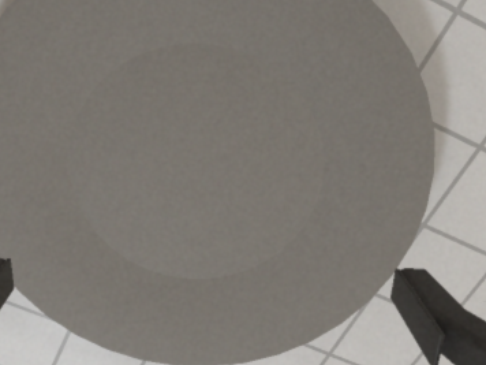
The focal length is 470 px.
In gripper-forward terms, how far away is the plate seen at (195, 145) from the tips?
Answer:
Approx. 122 mm.
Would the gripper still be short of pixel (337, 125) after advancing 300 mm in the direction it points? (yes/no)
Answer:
No.
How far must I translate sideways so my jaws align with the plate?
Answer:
5 mm to the left.
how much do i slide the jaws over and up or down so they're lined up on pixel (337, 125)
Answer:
65 mm to the right, then 9 mm up.
